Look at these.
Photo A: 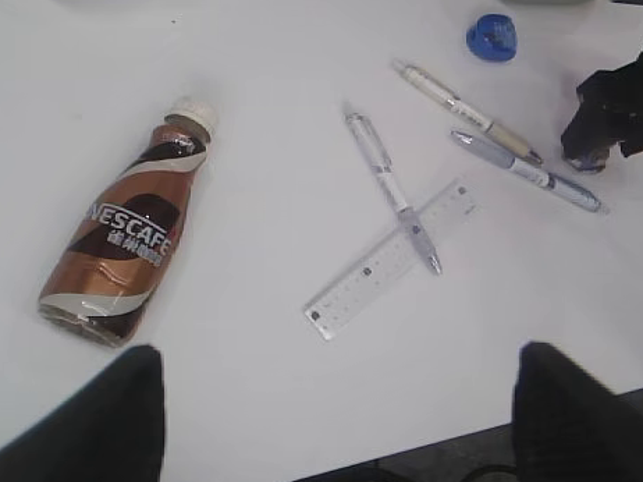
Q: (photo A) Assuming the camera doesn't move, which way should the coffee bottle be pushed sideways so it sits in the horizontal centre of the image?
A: Right.
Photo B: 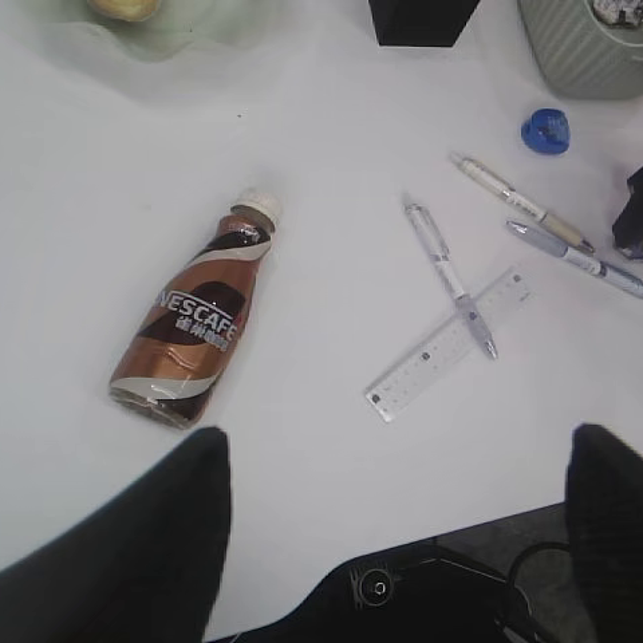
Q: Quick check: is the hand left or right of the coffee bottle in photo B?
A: Right.
